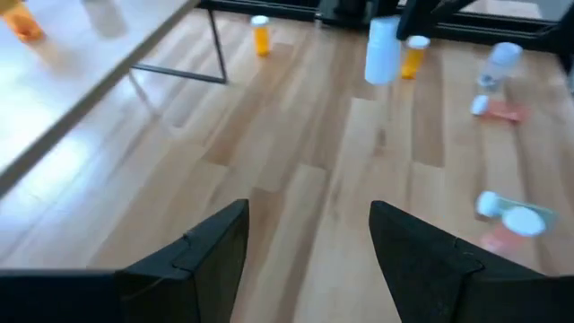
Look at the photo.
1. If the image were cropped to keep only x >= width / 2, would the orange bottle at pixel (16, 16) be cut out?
yes
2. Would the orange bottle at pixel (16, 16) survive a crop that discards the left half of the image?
no
